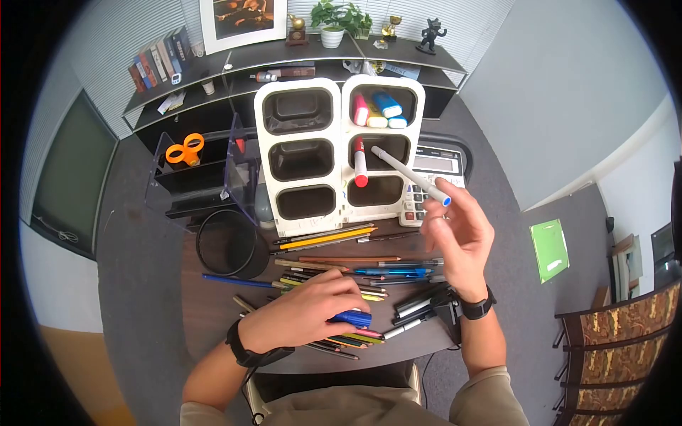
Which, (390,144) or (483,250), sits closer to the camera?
(483,250)

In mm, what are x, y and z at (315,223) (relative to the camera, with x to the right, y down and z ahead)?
(-62, 21, 339)

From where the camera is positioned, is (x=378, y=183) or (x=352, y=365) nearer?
(x=352, y=365)

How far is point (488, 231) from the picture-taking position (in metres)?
0.22

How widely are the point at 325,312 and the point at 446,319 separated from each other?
19.2 cm

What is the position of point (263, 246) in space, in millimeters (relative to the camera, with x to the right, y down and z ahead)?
(-150, 58, 335)

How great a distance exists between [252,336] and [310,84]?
30.6 centimetres

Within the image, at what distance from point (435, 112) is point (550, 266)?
1.62 metres

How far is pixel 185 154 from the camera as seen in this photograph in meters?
0.21

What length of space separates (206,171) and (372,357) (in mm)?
456

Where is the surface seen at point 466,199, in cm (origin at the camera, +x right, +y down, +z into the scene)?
(11.9, -1.2, 21.4)

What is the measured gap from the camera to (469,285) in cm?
24.1

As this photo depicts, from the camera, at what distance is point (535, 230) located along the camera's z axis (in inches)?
52.93

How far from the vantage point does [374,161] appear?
317 millimetres

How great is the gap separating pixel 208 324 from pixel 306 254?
8.24 inches

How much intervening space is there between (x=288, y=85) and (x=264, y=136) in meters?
0.07

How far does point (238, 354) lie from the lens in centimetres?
19.9

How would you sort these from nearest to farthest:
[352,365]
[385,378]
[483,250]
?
[483,250], [352,365], [385,378]

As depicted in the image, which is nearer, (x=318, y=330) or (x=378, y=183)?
(x=318, y=330)

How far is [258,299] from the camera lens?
11.93 inches

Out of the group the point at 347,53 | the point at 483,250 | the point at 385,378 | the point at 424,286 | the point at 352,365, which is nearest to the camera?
the point at 483,250

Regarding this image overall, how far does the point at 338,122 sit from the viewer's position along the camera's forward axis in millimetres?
259

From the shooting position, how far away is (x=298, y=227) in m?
0.33
